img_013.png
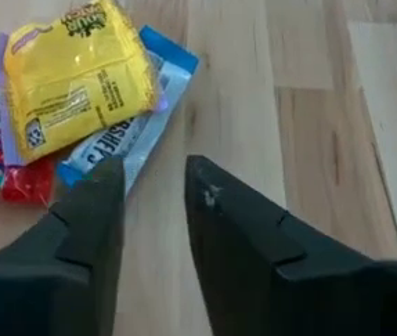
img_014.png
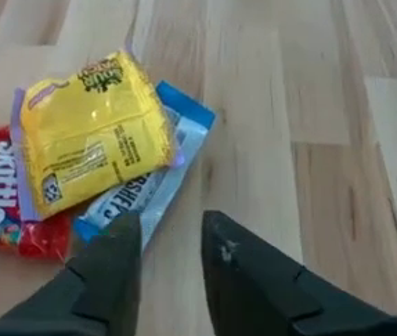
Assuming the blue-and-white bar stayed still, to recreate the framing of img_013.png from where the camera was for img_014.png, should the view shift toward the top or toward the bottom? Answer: toward the bottom
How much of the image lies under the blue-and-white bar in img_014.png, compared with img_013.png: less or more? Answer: less
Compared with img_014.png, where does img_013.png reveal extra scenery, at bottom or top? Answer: bottom
